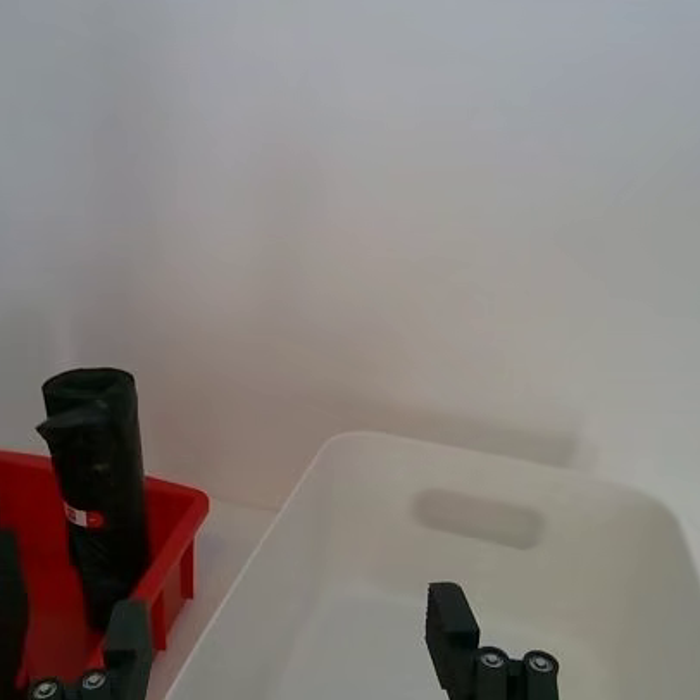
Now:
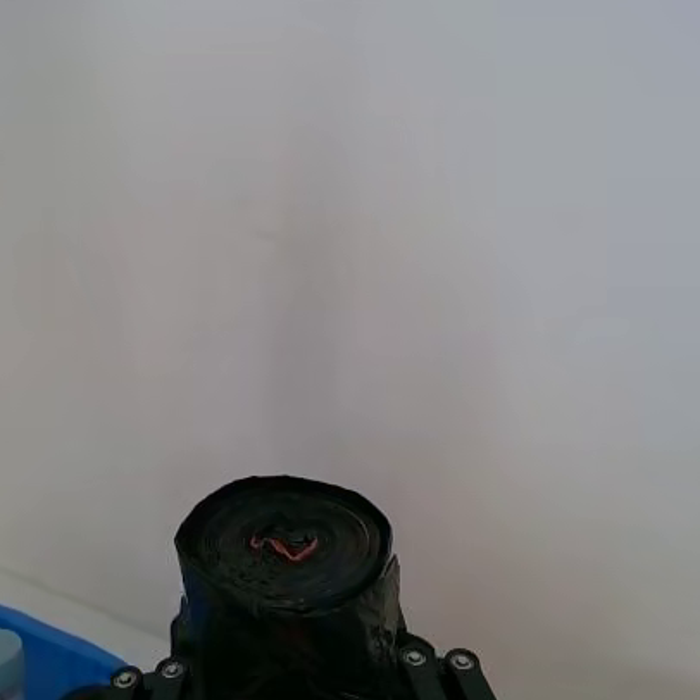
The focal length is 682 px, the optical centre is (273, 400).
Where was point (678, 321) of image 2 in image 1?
[349, 78]
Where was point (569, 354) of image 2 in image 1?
[263, 114]
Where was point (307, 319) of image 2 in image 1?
[20, 86]
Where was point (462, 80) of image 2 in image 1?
out of view
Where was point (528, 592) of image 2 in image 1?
[245, 343]
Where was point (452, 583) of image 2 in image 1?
[183, 344]
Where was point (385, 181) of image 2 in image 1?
out of view
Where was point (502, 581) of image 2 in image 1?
[223, 336]
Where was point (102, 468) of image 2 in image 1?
out of view
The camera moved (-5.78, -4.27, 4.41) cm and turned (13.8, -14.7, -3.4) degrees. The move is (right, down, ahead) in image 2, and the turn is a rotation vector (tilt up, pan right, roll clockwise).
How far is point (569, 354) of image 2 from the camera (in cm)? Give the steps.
In image 1: (263, 114)
Lens distortion: small
With the camera's turn undone = (263, 114) rotated by (-13.8, 14.7, 3.4) degrees = (448, 292)
Disparity in x = 448 − 569 = -121 px
Pixels from centre = 448 − 273 = 175 px
Depth = (focal length × move right − pixels from centre × move ahead) ÷ disparity = (682 × (-5.78) − 175 × 4.41) ÷ (-121) = (-3941.96 − 771.75) ÷ (-121) = -4713.71 ÷ (-121) = 39.0 cm
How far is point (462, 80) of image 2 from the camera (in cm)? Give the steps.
In image 1: out of view, so can't triangulate
Depth ≈ 38.0 cm
